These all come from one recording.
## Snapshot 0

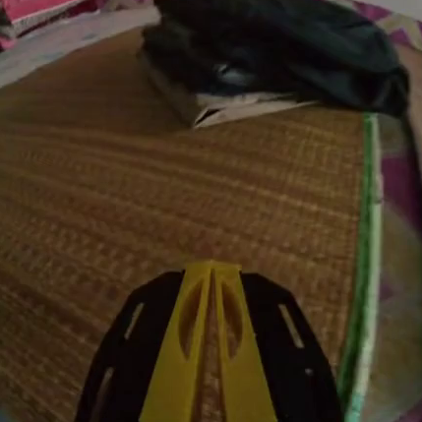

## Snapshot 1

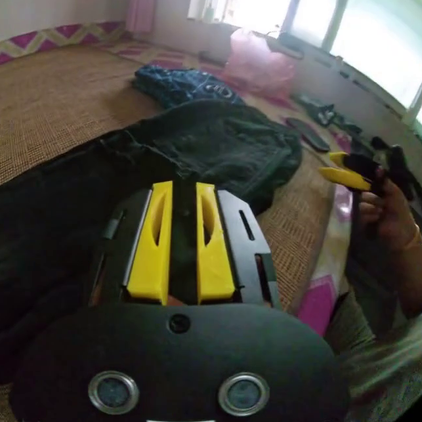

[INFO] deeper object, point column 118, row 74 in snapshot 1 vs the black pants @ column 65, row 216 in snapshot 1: Point column 118, row 74 in snapshot 1.
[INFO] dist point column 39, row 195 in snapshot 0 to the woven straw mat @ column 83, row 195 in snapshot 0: 6.4 centimeters.
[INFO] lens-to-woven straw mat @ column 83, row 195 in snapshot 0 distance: 30.7 centimeters.
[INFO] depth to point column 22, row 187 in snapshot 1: 18.6 centimeters.
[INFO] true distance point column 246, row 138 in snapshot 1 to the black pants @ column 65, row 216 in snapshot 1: 37.9 centimeters.
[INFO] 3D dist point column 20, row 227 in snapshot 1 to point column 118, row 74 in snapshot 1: 67.0 centimeters.
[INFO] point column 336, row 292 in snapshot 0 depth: 21.6 centimeters.
